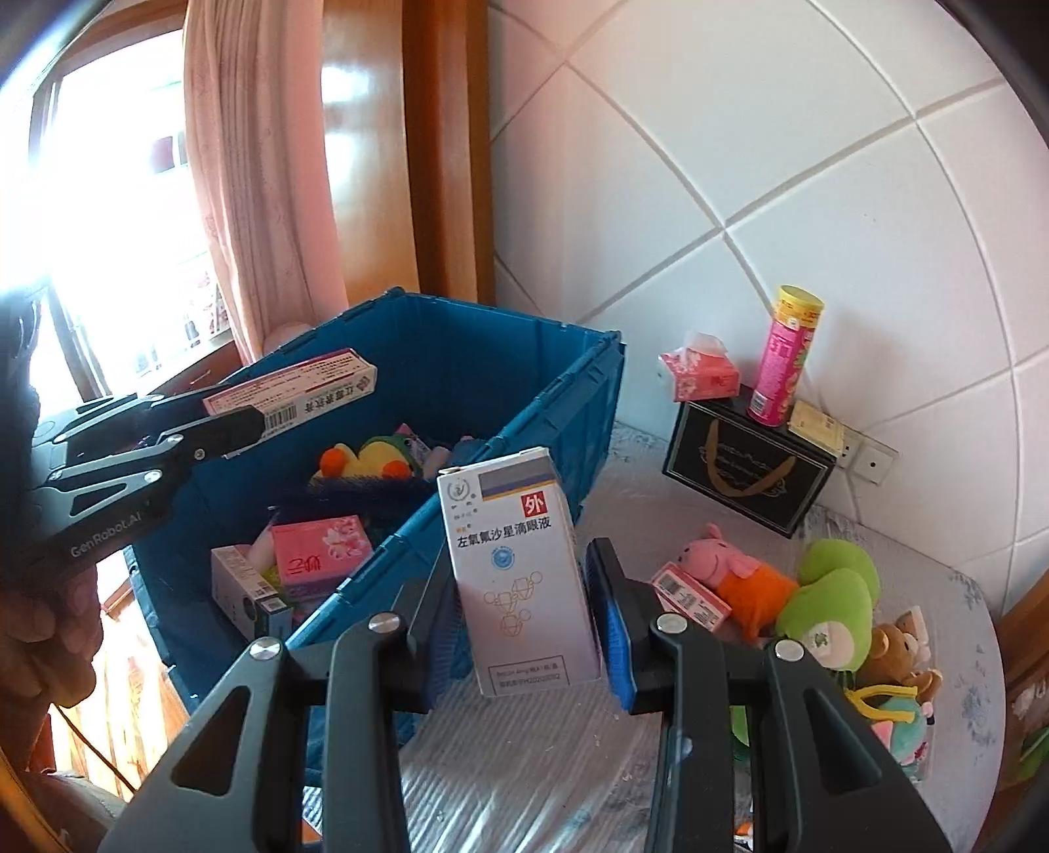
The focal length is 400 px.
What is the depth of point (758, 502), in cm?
59.5
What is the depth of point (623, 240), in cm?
63.5
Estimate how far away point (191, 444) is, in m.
0.125
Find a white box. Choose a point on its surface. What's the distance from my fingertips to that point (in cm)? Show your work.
Where the fingertips would meet: pixel (527, 555), depth: about 12.9 cm
White box: pixel (516, 577), depth: about 9.3 cm
Forward = object depth - fingertip depth = 9.3 - 12.9 = -3.6 cm
Right of the fingertips: about -0.3 cm
Down from the fingertips: about -0.5 cm
Straight-line distance = sqrt(forward^2 + right^2 + down^2) = sqrt((-3.6)^2 + (-0.3)^2 + (-0.5)^2) = 3.6 cm
